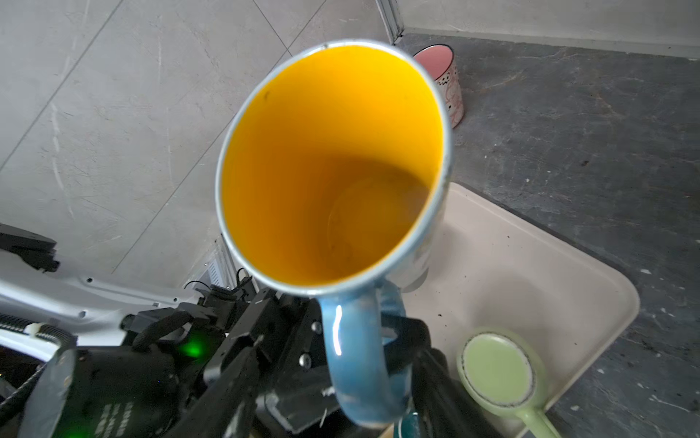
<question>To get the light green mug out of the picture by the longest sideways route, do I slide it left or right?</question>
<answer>left</answer>
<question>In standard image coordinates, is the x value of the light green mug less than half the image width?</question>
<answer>no</answer>
